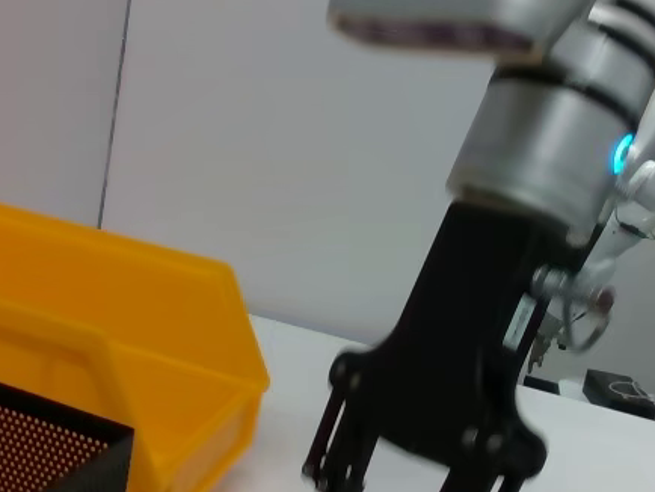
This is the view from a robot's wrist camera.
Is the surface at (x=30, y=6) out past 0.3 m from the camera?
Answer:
yes
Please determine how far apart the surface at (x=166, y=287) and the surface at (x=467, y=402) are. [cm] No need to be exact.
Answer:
22
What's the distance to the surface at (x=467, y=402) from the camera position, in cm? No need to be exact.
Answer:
35
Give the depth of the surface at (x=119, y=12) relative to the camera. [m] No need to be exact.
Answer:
0.79
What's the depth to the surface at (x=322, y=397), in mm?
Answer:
655
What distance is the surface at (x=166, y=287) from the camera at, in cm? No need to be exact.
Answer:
51
